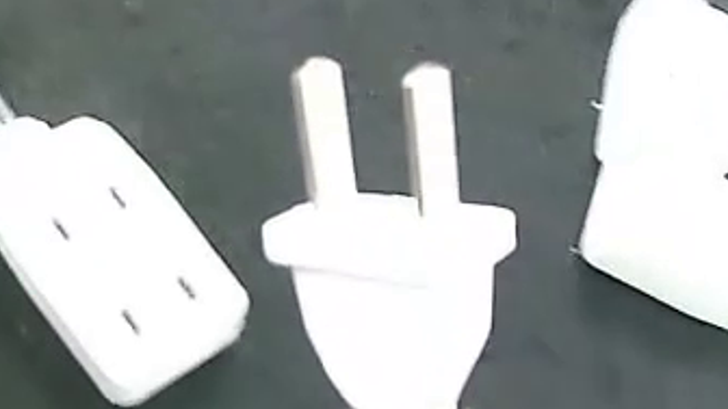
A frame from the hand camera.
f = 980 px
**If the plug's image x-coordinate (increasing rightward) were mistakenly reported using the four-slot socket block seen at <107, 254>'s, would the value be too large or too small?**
Too small

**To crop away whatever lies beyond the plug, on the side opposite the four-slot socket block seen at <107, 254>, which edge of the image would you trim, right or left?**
Right

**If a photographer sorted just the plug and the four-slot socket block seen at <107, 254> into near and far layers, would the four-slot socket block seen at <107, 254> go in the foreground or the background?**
The background

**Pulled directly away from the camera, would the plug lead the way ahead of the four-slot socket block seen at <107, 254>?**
No

